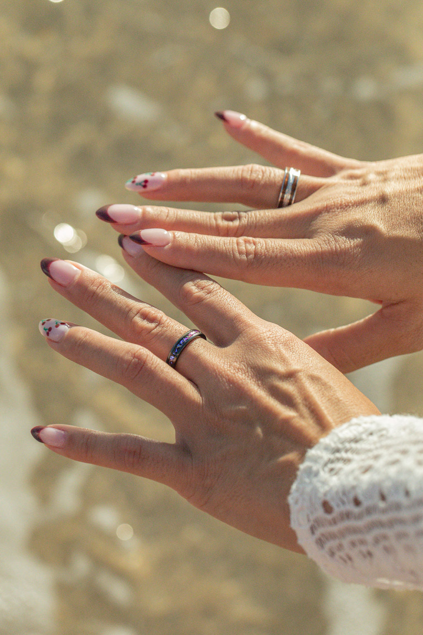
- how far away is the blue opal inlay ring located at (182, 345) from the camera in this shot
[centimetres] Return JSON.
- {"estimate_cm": 29.1}
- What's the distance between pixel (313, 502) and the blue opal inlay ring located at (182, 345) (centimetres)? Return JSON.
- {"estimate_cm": 8.5}
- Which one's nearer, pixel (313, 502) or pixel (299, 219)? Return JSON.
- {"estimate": "pixel (313, 502)"}
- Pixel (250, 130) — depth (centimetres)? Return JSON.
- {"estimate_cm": 36.4}
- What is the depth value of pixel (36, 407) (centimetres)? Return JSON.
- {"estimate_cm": 40.2}
